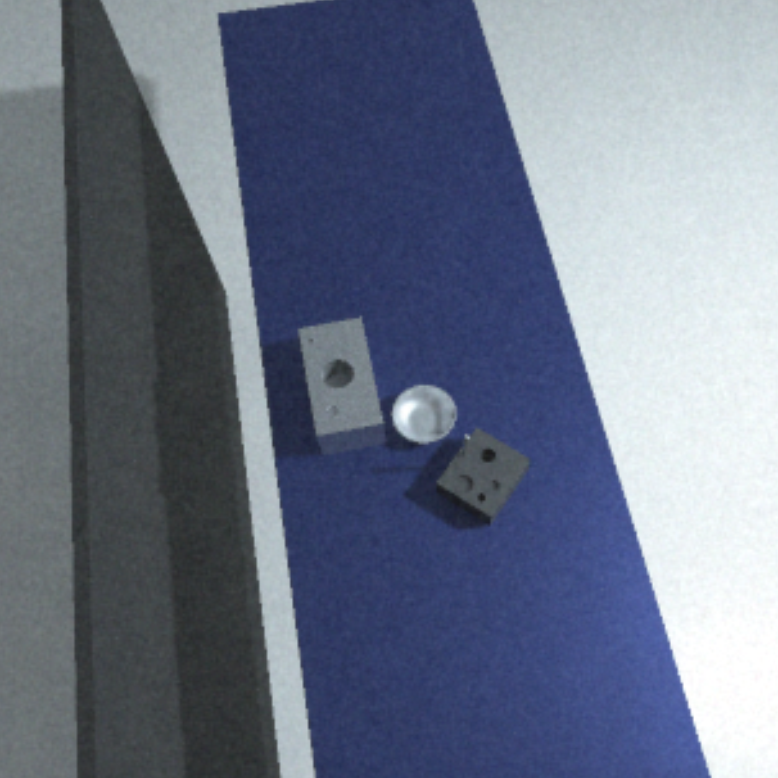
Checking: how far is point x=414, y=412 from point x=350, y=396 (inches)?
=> 4.5 inches
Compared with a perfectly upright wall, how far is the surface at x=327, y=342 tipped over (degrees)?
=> 90 degrees
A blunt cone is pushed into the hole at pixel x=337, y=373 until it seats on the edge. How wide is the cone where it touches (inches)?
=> 1.9 inches
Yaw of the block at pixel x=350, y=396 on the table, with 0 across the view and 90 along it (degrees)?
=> 80 degrees
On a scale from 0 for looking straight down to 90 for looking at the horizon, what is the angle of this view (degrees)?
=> 29 degrees
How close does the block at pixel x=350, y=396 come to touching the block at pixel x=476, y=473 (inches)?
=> 4.3 inches
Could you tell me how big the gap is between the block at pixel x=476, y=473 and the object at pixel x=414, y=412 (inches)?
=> 1.3 inches
